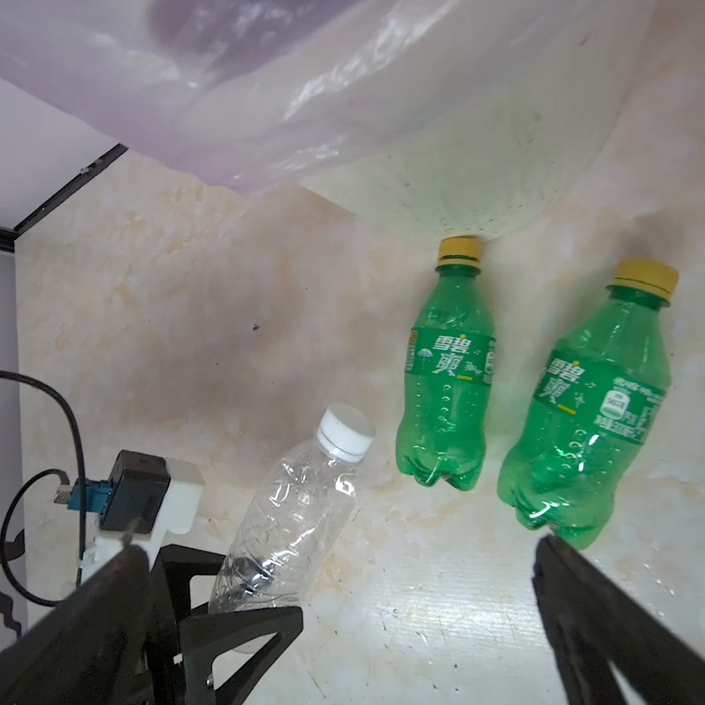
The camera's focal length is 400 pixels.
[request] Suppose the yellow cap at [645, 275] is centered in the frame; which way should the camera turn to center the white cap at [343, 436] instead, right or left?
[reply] left
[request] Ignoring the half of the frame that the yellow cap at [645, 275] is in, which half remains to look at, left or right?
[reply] left
